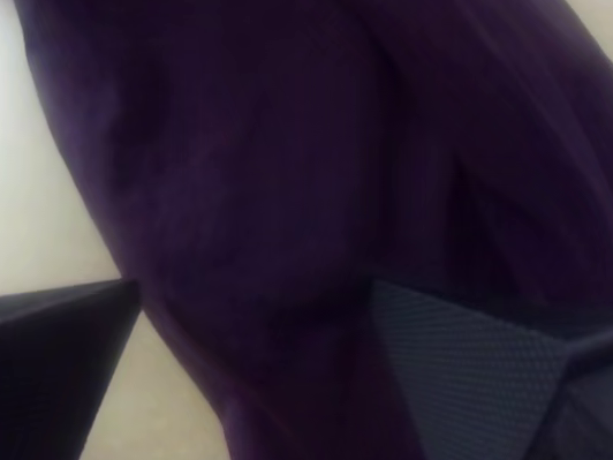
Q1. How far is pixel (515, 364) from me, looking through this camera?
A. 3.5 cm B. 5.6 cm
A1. B

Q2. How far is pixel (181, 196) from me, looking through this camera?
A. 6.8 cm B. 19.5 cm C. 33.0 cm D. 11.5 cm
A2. D

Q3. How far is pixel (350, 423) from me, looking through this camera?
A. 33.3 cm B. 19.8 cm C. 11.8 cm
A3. C

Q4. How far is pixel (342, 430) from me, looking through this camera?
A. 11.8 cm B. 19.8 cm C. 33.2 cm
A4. A

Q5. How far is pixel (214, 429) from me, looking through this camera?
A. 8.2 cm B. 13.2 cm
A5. B

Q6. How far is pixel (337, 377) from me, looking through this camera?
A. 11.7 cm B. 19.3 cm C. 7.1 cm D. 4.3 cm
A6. A

